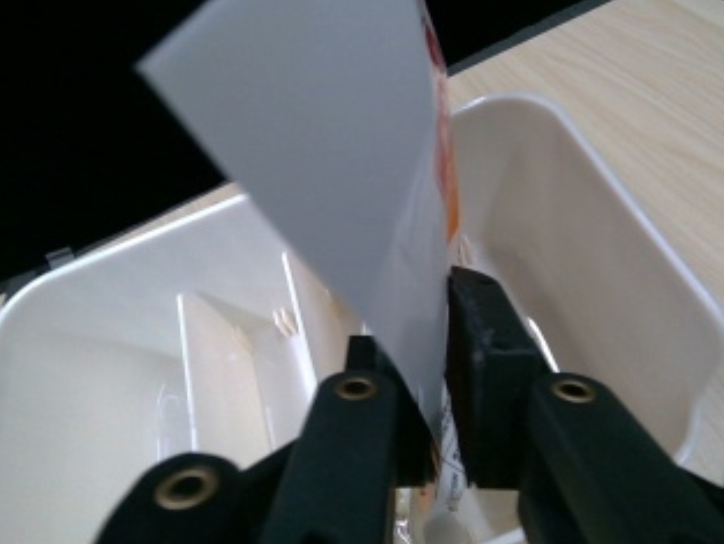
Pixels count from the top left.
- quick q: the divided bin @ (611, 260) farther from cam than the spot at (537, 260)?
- no
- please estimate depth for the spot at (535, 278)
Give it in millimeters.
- 245 millimeters
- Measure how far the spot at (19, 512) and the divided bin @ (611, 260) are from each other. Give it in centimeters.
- 22.6 centimeters
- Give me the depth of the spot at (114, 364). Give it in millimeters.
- 246 millimeters
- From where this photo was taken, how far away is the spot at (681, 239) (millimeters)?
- 242 millimeters
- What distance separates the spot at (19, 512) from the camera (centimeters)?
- 17.7 centimeters
